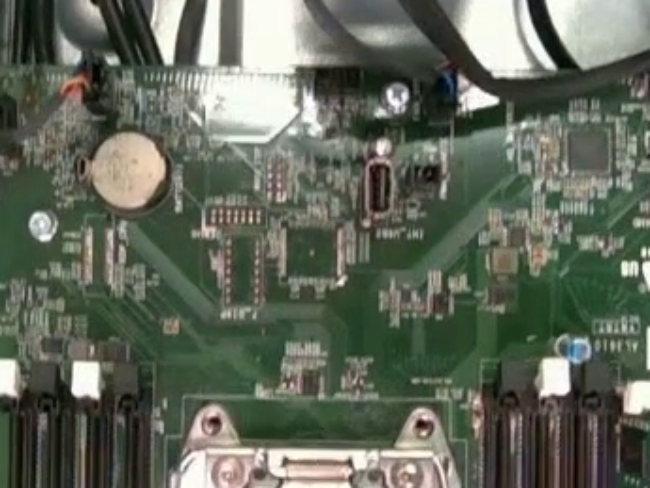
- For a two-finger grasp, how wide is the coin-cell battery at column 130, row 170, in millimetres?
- 22 mm
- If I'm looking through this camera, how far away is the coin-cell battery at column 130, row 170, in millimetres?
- 197 mm
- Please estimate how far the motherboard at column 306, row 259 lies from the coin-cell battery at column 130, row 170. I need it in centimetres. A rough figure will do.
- 5 cm
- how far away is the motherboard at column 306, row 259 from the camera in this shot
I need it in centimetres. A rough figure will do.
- 20 cm
